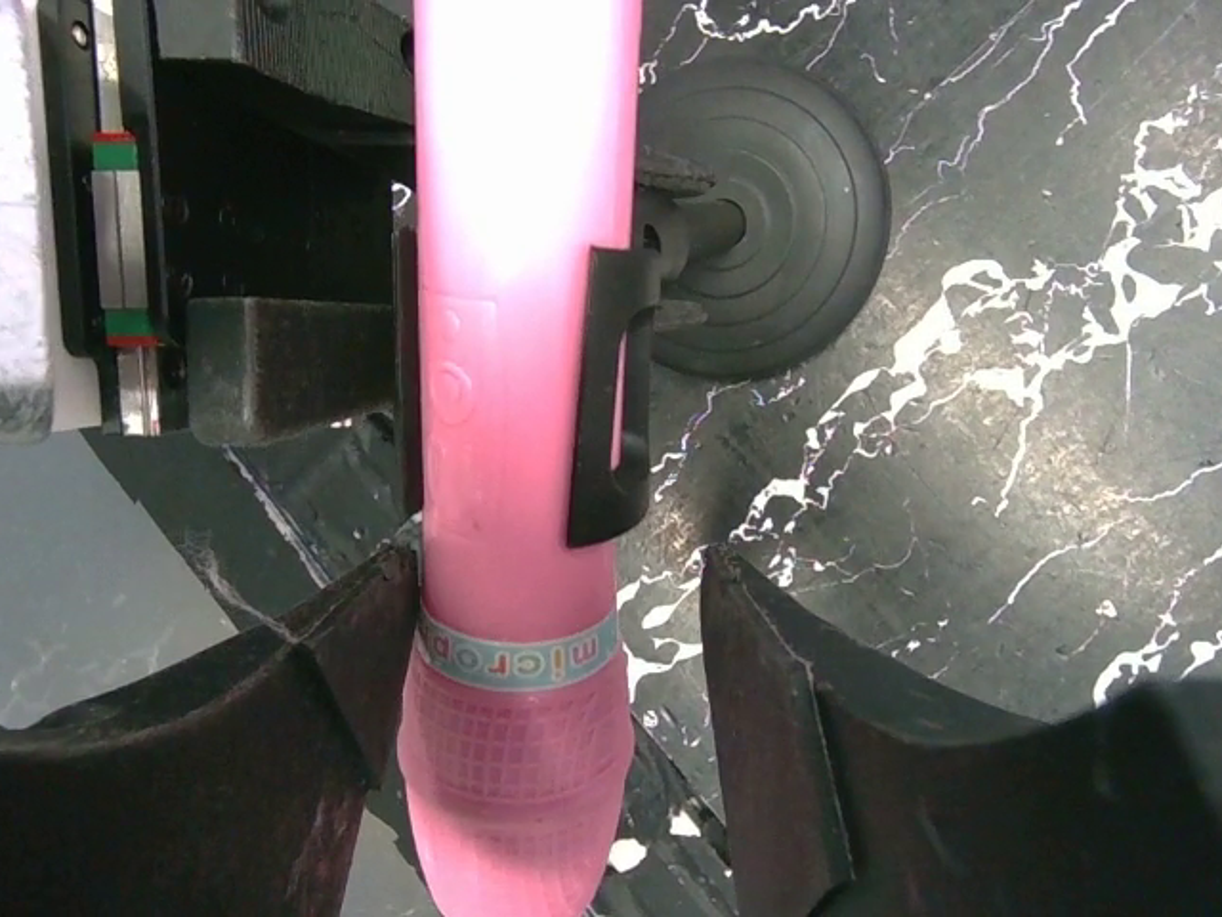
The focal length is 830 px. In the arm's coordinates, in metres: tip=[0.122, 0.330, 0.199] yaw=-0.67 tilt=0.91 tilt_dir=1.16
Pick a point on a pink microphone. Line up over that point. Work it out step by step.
Pink microphone: pixel (518, 725)
Going straight down, the gripper lands at: (551, 564)
Error right in the picture: about 0.000 m
Error up in the picture: about -0.024 m
Picture right, in the arm's axes = (cos(yaw), sin(yaw)) = (cos(-0.67), sin(-0.67)) = (0.784, -0.621)
Picture up, in the arm's axes = (-sin(yaw), cos(yaw)) = (0.621, 0.784)
Move = error right * picture right + error up * picture up = 0.000 * (0.784, -0.621) + (-0.024) * (0.621, 0.784) = (-0.015, -0.019) m
New position = tip + move = (0.122, 0.330) + (-0.015, -0.019) = (0.107, 0.311) m
Length of the move = sqrt((-0.015)^2 + (-0.019)^2) = 0.024 m
Lined up before moving (within 0.02 m)? 0.024 >= 0.02, so no
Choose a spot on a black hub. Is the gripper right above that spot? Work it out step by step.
Black hub: pixel (737, 115)
Going straight down, the gripper lands at: (551, 564)
Error right in the picture: about 0.010 m
Error up in the picture: about 0.151 m
Picture right, in the arm's axes = (cos(yaw), sin(yaw)) = (cos(-0.67), sin(-0.67)) = (0.784, -0.621)
Picture up, in the arm's axes = (-sin(yaw), cos(yaw)) = (0.621, 0.784)
Move = error right * picture right + error up * picture up = 0.010 * (0.784, -0.621) + 0.151 * (0.621, 0.784) = (0.102, 0.112) m
New position = tip + move = (0.122, 0.330) + (0.102, 0.112) = (0.224, 0.442) m
Length of the move = sqrt(0.102^2 + 0.112^2) = 0.151 m
Lined up (within 0.02 m)? 0.151 >= 0.02, so no
